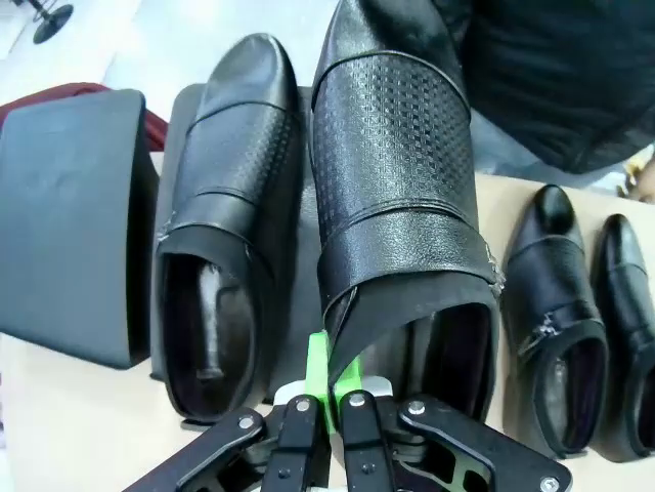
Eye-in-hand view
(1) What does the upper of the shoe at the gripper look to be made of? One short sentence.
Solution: It looks like black leather or imitation leather.
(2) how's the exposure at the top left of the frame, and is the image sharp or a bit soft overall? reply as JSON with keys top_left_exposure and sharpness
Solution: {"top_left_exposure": "bright, washed out", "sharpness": "a bit soft"}
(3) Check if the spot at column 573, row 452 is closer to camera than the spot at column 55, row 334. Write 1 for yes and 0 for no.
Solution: 1
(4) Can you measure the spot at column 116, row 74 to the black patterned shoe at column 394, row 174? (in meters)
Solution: ~1.992 m
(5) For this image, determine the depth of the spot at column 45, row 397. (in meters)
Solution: ~0.340 m
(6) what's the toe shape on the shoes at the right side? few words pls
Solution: narrow and tapered
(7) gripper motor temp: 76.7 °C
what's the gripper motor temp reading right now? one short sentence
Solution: The gripper motor is reading 76.7 °C.
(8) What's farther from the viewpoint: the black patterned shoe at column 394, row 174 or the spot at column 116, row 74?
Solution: the spot at column 116, row 74
